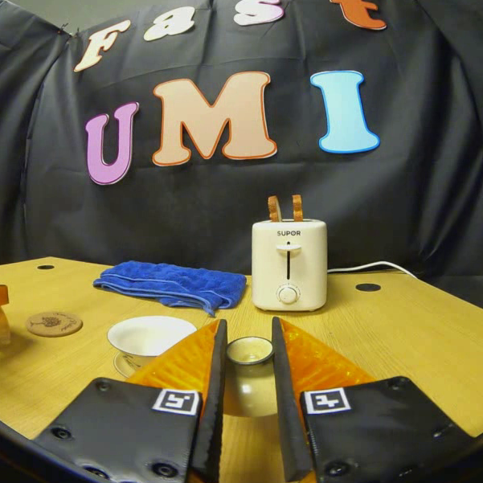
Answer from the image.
<question>right or left: where does the teacup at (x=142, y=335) have to go to get to the white toaster? Format: JSON</question>
<answer>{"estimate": "right"}</answer>
<question>The white toaster doesn't move. Which way, right or left, does the blue towel at (x=206, y=289) need to travel in the image to reach it? Format: JSON</question>
<answer>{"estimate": "right"}</answer>
<question>What vertical direction in the picture is the white toaster from the teacup, up or down? Format: JSON</question>
<answer>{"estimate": "up"}</answer>
<question>To reach the round coaster at (x=53, y=323), does the white toaster need to go left or right, judging by the image? Format: JSON</question>
<answer>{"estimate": "left"}</answer>
<question>From the camera's point of view, does the teacup need to move closer or farther to get to the blue towel at (x=206, y=289)? Format: JSON</question>
<answer>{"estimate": "farther"}</answer>
